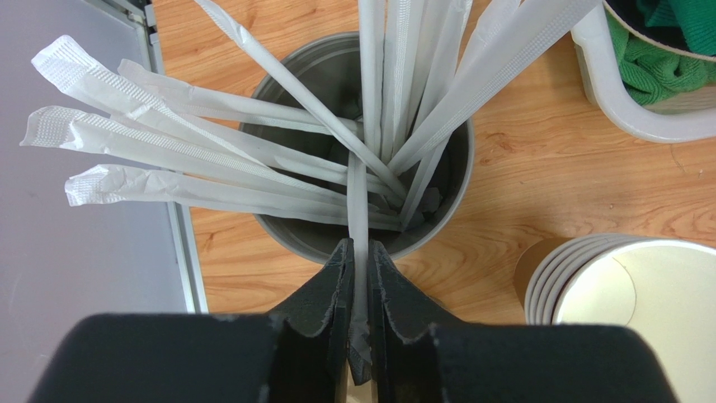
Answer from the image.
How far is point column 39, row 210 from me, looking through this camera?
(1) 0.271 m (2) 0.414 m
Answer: 1
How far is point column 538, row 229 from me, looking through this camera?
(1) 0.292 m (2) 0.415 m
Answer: 1
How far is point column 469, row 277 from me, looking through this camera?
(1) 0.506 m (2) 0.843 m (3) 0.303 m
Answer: 3
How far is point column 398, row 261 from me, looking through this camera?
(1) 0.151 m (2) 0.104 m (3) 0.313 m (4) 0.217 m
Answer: 3
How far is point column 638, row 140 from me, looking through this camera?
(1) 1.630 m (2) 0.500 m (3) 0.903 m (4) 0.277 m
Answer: 4
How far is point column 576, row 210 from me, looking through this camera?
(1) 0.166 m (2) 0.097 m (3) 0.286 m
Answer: 3
